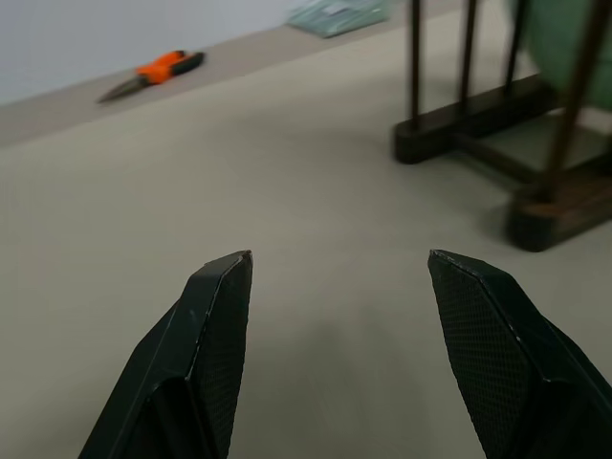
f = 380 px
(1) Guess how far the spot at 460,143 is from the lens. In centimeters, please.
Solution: Approximately 22.8 centimeters.
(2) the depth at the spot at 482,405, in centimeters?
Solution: 7.5 centimeters from the camera.
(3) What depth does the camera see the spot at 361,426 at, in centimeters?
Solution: About 9.6 centimeters from the camera.
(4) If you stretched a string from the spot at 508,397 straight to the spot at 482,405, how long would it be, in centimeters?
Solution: About 1.0 centimeters apart.
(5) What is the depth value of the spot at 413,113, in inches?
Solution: Maybe 9.1 inches.
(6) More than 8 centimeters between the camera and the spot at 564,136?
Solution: Yes
